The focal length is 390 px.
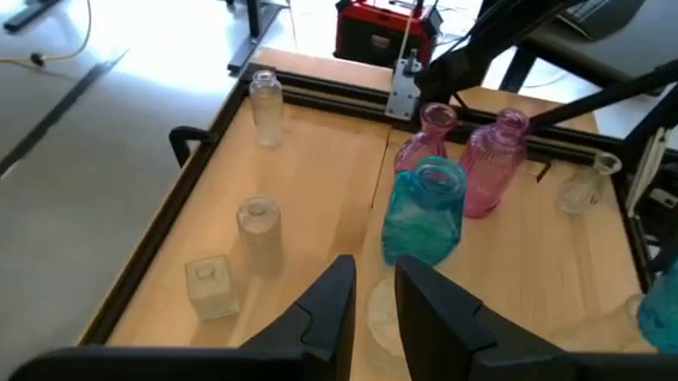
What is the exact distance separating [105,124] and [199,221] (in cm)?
160.2

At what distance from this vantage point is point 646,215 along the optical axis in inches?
26.02

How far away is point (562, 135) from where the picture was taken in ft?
2.45

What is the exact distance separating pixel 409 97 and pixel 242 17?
2140 mm

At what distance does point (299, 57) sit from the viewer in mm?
861

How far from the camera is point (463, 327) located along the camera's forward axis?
0.06 meters

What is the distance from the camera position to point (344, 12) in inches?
80.05

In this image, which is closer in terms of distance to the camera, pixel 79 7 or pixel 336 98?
pixel 336 98

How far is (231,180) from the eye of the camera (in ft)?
2.11

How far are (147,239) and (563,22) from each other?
0.97 meters

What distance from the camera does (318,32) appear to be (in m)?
2.49

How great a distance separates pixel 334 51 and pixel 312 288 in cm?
234.6

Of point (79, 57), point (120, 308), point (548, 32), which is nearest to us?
point (120, 308)

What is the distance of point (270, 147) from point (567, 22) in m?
0.72

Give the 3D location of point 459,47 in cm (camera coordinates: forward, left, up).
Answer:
(61.2, -18.9, 22.5)

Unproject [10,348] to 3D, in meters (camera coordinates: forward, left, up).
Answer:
(1.213, 1.060, -0.509)

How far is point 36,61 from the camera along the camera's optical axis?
2.09 m

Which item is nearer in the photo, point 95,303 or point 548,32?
point 548,32

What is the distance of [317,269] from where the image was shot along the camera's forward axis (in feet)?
1.82

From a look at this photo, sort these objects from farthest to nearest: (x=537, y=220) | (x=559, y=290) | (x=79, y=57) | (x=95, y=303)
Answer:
(x=79, y=57), (x=95, y=303), (x=537, y=220), (x=559, y=290)

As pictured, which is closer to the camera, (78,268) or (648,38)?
(648,38)

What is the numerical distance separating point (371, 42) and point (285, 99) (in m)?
1.51

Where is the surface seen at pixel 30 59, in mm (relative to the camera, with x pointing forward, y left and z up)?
(2106, 1687, 719)
